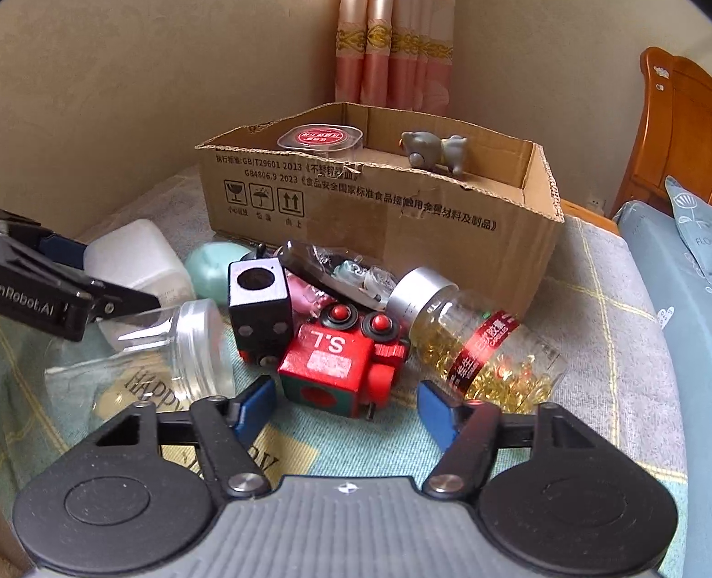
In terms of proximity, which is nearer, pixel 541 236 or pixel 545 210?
pixel 541 236

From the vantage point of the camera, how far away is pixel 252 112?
49.1cm

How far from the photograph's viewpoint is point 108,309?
128 millimetres

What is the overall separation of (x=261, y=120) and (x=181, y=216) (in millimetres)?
327

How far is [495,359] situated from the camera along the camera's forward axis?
13.3 centimetres

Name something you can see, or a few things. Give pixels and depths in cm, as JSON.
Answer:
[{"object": "red wooden toy train", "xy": [340, 362], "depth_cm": 14.2}]

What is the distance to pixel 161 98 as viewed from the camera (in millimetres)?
321

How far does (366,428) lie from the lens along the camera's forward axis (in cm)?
14.7

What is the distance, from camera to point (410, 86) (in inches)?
27.55

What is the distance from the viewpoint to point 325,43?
23.20 inches

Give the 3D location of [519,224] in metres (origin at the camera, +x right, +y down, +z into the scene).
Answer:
(0.085, -0.035, 0.161)

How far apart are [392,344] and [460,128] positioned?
312 millimetres

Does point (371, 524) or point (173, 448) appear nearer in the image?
point (371, 524)

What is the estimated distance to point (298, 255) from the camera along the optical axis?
0.157 m

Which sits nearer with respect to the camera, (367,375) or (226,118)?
(367,375)

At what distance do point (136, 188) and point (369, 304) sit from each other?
1.131 ft

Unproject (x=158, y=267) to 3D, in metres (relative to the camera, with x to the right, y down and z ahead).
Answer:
(-0.109, -0.013, 0.164)

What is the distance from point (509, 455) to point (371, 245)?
143 millimetres
